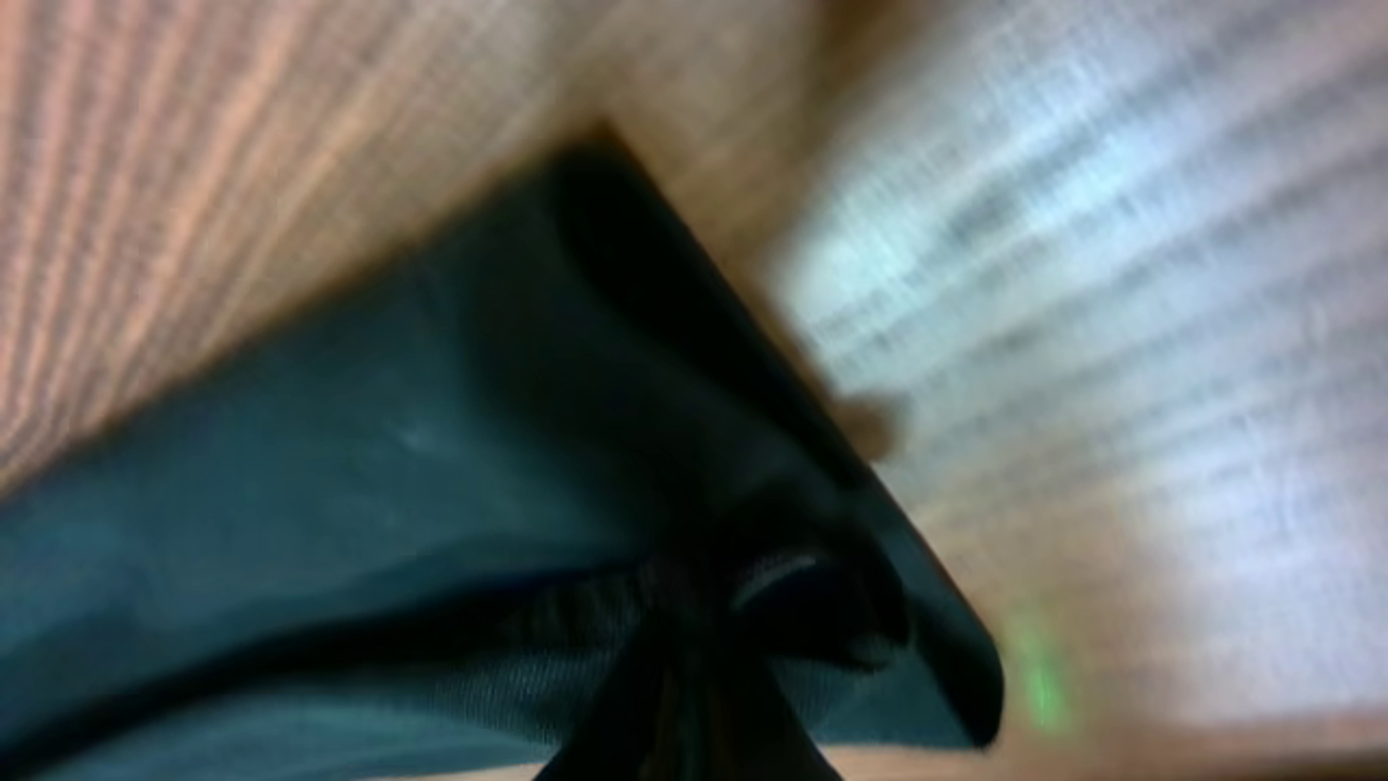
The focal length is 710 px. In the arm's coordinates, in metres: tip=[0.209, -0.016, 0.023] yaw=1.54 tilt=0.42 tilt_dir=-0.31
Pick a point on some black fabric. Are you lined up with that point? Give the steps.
Black fabric: pixel (499, 532)
Where the gripper would land: (708, 483)
Offset right in the picture ≈ -0.038 m
Offset up in the picture ≈ -0.019 m
Picture right, in the arm's axes = (cos(yaw), sin(yaw)) = (cos(1.54), sin(1.54)) = (0.031, 1.000)
Picture up, in the arm's axes = (-sin(yaw), cos(yaw)) = (-1.000, 0.031)
Move = offset right · picture right + offset up · picture up = -0.038 · (0.031, 1.000) + (-0.019) · (-1.000, 0.031) = (0.018, -0.039) m
New position = tip + move = (0.209, -0.016) + (0.018, -0.039) = (0.227, -0.055) m
Length of the move = √(0.018² + (-0.039)²) = 0.043 m
Lined up (within 0.02 m)? 0.043 ≥ 0.02, so no
